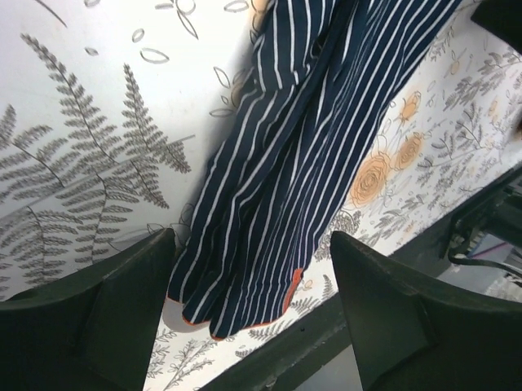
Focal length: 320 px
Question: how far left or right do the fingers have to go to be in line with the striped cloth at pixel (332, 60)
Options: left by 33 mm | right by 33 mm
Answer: right by 33 mm

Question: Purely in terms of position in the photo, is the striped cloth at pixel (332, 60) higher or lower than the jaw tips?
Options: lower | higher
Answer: higher

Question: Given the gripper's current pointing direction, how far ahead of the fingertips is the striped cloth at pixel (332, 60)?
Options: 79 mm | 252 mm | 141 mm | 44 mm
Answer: 44 mm

